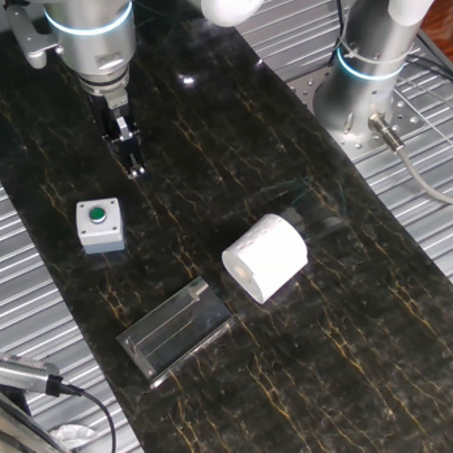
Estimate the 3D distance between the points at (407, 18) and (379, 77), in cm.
13.8
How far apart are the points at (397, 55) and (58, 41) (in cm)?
59.9
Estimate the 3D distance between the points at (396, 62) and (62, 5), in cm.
63.1
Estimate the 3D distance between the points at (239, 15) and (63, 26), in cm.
19.9
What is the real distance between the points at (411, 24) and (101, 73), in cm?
53.3
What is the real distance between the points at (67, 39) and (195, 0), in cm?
16.4
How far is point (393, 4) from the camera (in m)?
0.924
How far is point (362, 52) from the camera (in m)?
1.038
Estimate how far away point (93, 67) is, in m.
0.730
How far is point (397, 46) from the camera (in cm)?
101.3
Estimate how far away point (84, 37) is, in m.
0.688
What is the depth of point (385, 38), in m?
0.994
